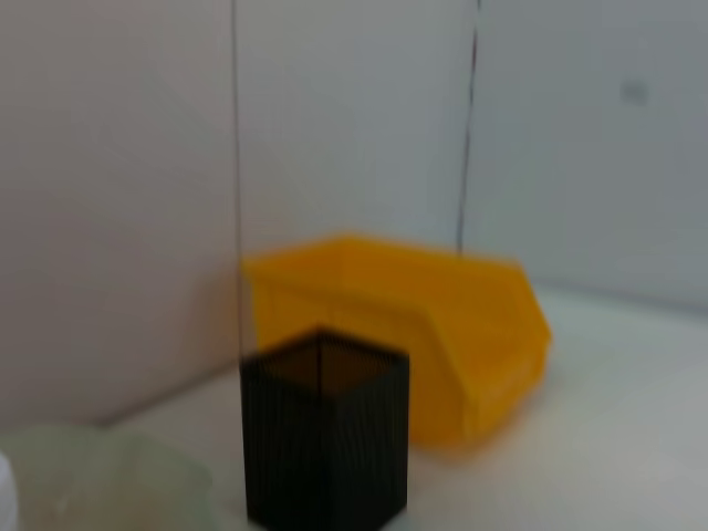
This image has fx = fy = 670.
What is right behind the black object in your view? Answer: A yellow-orange plastic bin is right behind the black object.
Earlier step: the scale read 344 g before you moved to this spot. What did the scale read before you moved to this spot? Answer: The scale read 344 g.
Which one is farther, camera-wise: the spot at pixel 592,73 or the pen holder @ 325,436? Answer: the spot at pixel 592,73
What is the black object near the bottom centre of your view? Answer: It looks like a square, open-topped pen holder with ribbed or mesh sides.
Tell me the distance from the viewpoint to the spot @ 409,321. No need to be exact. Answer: 456 mm
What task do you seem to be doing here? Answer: I seem to be working with containers on a white surface, though the exact task isn't clear from this view.
